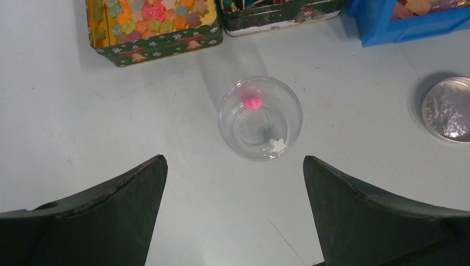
aim check on the pink candy, tolerance 1.8 inches
Answer yes or no.
=> No
Which way to the blue tray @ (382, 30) from the tool tip, left or right?
=> Right
Relative to where the hand is now, is the silver lid left or right?
=> Right
What's the along-axis gap between the gripper tips and the silver lid? No need to be exact. Don't use digits.
=> Six inches
How far does the hand need to go straight ahead to be even with the pink candy? No need to be exact. Don't use digits.
=> Six inches
